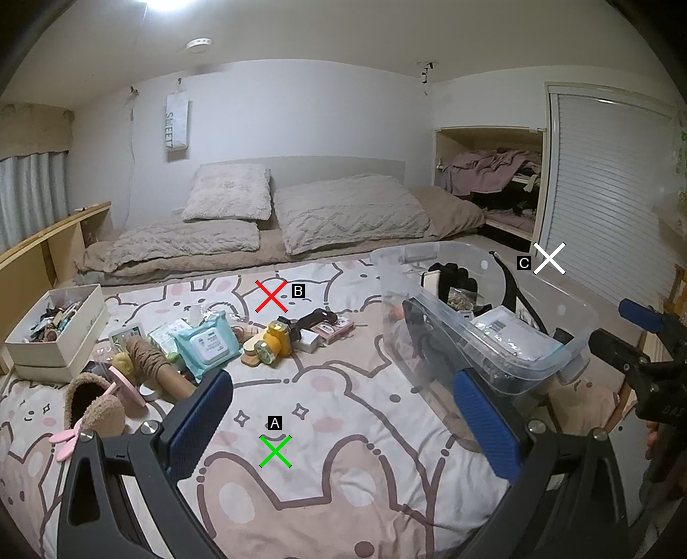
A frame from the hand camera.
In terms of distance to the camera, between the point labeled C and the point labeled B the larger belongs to the point labeled C.
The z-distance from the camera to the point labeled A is 32.5 cm.
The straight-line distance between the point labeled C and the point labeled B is 114.7 cm.
